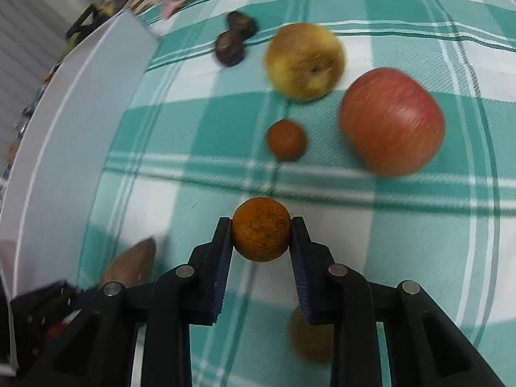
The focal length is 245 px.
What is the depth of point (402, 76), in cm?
11.3
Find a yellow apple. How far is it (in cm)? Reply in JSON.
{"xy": [305, 60], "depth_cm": 16.0}
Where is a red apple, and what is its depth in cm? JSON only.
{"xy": [392, 121], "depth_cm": 10.9}
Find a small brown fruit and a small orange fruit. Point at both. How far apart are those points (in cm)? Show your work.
Small brown fruit: pixel (285, 140), depth ≈ 17.2 cm
Small orange fruit: pixel (262, 229), depth ≈ 11.3 cm
Offset in the image plane ≈ 5.1 cm
Depth offset = 17.2 − 11.3 = 5.9 cm
Total distance = √(offset in the image plane² + depth offset²) = √(5.1² + 5.9²) = 7.8 cm
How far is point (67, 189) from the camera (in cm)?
24.7
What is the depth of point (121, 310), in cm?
6.1
